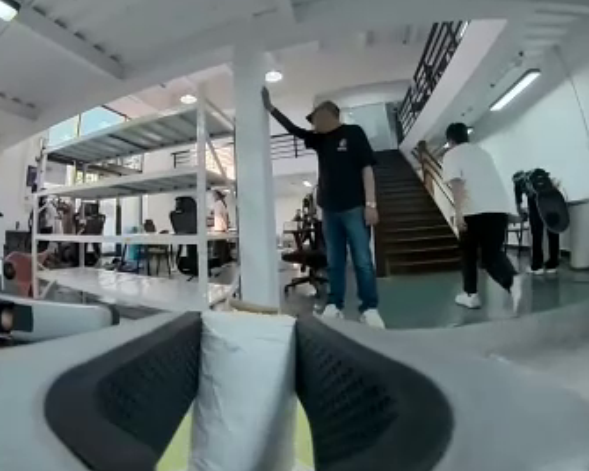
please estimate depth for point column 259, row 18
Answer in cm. 178.7 centimetres
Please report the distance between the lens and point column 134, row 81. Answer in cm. 213.0 centimetres
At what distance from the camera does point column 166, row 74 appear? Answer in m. 2.102 metres
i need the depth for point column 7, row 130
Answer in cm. 266.3 centimetres
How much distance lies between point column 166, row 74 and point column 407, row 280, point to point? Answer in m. 3.528 metres
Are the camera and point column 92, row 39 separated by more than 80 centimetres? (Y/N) Y
